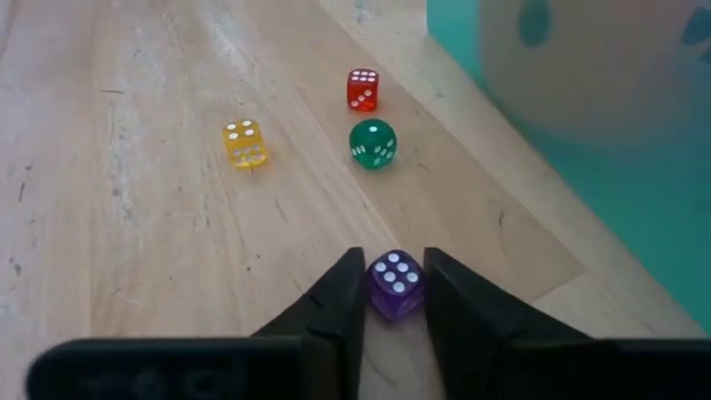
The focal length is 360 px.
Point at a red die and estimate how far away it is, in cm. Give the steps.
Location: (363, 90)
Edges: (362, 69), (362, 111)
Span in the image = 111 − 69 = 42 px
True span ≈ 1.9 cm
Distance from the camera = focal length × true span / span in the image = 360 × 1.9 / 42 = 16.3 cm
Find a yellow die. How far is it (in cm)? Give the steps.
Location: (246, 143)
Edges: (237, 121), (251, 168)
Span in the image = √((251 − 237)² + (168 − 121)²) = 49 px
True span ≈ 1.9 cm
Distance from the camera = focal length × true span / span in the image = 360 × 1.9 / 49 = 14.0 cm
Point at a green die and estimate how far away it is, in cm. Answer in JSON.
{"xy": [373, 145], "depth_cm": 13.8}
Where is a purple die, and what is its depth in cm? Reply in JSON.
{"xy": [396, 286], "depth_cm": 10.2}
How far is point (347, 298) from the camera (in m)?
0.07
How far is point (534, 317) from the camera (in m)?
0.07
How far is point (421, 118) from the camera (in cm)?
16.4
